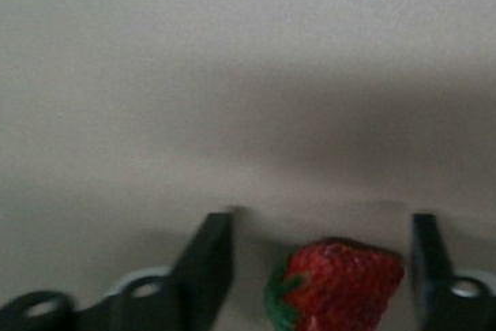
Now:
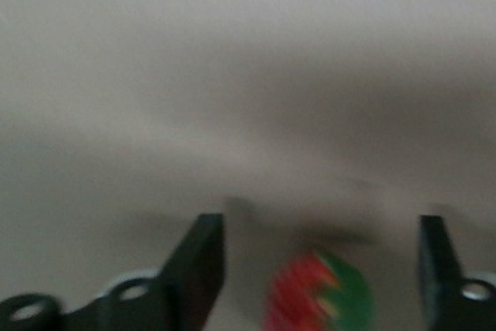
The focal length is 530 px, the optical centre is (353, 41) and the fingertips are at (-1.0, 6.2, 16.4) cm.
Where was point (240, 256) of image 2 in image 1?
[249, 266]
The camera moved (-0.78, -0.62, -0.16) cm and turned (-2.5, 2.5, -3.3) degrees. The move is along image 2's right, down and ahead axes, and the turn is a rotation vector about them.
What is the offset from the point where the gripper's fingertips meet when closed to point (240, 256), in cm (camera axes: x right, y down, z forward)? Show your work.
In image 1: (249, 266)
Lens distortion: small
With the camera's turn undone = (249, 266) rotated by (2.5, -2.5, 3.3) degrees = (215, 234)
Disparity in x = 215 − 240 = -25 px
Pixels from centre = 215 − 353 = -138 px
Depth = (focal length × move right − pixels from centre × move ahead) ÷ disparity = (530 × (-0.78) − (-138) × (-0.16)) ÷ (-25) = (-413.4 − 22.08) ÷ (-25) = -435.48 ÷ (-25) = 17.4 cm
Right of the camera = (x − centre x) × depth ÷ focal length = (240 − 353) × 17.4 ÷ 530 = -3.7 cm
Down from the camera = (y − centre y) × depth ÷ focal length = (256 − 41) × 17.4 ÷ 530 = 7.1 cm
Offset = (right, down, depth) − fingertips = (-3.7, 7.1, 17.4) − (-1.0, 6.2, 16.4) = (-2.7, 0.9, 1.0) cm
Is that point where the fingertips would close? maybe
